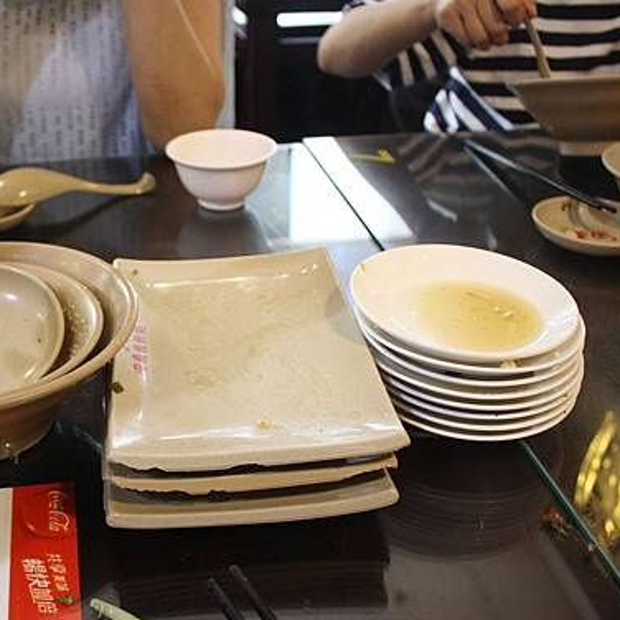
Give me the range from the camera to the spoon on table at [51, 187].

93.6 cm

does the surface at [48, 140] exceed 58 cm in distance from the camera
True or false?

true

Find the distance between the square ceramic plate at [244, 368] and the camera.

65.8 cm

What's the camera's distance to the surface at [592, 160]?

102.3 cm

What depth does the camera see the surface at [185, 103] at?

104.4 cm

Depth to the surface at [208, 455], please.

57.7 cm

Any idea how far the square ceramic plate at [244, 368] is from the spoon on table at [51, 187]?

34.5 cm

